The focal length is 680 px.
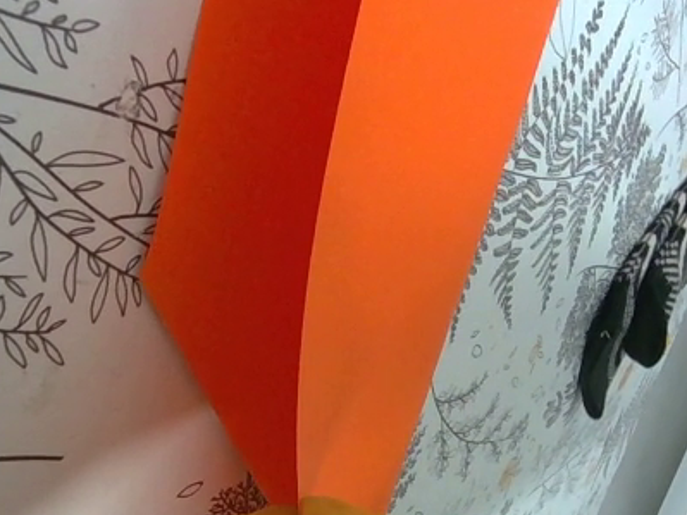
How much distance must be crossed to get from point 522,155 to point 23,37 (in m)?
0.14

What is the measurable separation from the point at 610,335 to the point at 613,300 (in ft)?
0.05

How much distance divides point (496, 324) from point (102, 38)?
16.4 centimetres

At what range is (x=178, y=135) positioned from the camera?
0.09 m

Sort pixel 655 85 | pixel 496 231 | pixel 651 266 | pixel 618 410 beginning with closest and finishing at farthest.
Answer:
pixel 496 231
pixel 655 85
pixel 651 266
pixel 618 410

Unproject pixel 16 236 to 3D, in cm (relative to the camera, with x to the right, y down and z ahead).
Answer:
(-3.7, -0.2, 7.4)

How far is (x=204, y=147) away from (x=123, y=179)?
0.01m

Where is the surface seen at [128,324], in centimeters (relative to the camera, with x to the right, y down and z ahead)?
(-3.0, 0.9, 9.2)

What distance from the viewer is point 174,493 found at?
11.4cm

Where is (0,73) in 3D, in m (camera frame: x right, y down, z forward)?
(-0.035, -0.019, 0.067)

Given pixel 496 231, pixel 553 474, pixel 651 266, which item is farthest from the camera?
pixel 553 474

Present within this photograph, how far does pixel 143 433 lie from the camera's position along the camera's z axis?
10.2 cm

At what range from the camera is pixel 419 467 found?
204mm

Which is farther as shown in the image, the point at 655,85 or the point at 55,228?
the point at 655,85

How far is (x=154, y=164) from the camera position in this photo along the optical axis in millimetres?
87

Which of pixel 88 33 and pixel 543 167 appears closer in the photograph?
pixel 88 33

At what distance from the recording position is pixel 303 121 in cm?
7.5

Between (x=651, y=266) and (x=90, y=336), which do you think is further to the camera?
(x=651, y=266)

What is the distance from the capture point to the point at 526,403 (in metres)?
0.28

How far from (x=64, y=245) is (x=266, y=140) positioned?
0.03 metres

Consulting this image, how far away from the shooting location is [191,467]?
11.5cm

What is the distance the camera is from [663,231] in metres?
0.34
